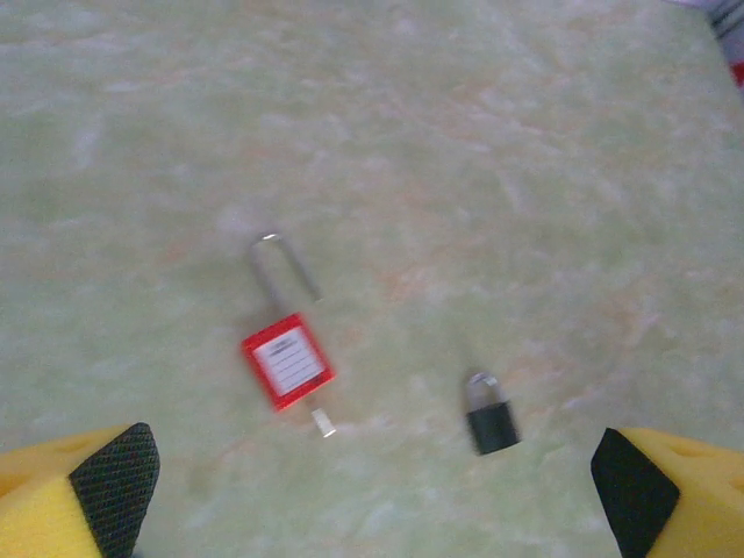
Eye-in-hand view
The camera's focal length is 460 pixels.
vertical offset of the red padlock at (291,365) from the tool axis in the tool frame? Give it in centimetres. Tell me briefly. Go 9.8 cm down.
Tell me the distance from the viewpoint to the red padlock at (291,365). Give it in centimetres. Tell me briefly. 26.1 cm from the camera.
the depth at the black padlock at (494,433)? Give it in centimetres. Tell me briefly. About 29.9 cm from the camera.
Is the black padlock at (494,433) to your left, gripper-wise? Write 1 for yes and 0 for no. 0
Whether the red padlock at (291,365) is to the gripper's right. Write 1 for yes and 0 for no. 0
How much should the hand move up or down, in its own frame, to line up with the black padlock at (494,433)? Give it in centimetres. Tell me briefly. Looks like 16.2 cm down.
